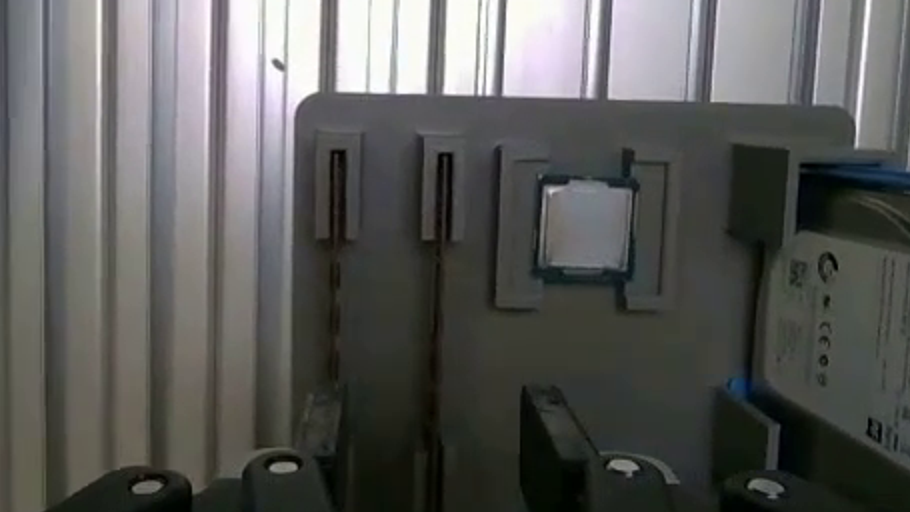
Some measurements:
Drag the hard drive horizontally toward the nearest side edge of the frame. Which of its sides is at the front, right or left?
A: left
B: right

B

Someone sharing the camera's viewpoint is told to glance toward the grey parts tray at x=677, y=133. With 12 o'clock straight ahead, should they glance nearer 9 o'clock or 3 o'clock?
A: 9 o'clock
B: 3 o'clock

B

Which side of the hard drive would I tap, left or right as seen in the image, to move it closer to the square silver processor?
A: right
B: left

A

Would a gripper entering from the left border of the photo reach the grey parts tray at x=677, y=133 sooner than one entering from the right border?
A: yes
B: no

B

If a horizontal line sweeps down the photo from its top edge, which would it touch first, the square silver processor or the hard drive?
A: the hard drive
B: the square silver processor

B

